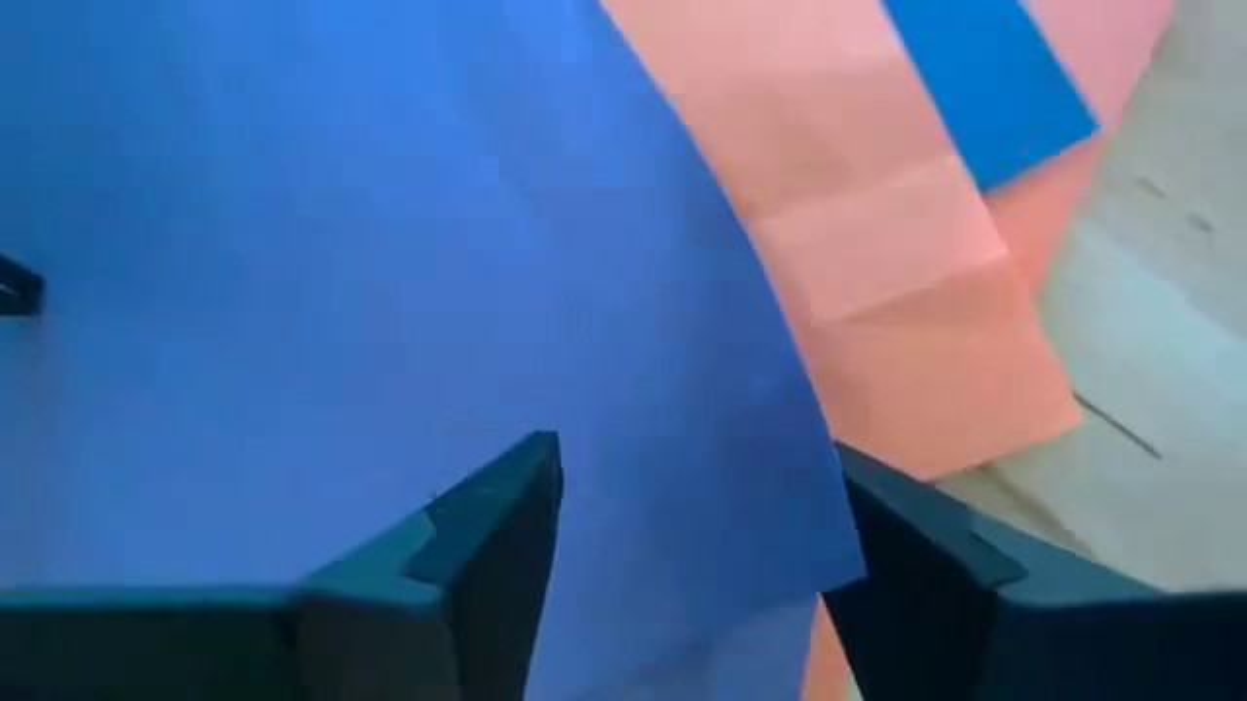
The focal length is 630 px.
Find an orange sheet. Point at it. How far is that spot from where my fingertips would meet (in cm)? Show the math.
Where the fingertips would meet: at (687, 460), depth ≈ 10.9 cm
Orange sheet: at (790, 84), depth ≈ 11.9 cm
Forward = object depth - fingertip depth = 11.9 - 10.9 = 1.0 cm
Right of the fingertips ≈ 2.0 cm
Down from the fingertips ≈ -6.9 cm
Distance = sqrt(forward^2 + right^2 + down^2) = sqrt(1.0^2 + 2.0^2 + (-6.9)^2) = 7.3 cm
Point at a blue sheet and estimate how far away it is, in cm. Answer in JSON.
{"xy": [1016, 113], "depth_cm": 10.7}
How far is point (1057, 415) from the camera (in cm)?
10.5
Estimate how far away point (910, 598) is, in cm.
7.1
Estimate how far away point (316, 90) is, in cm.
15.3
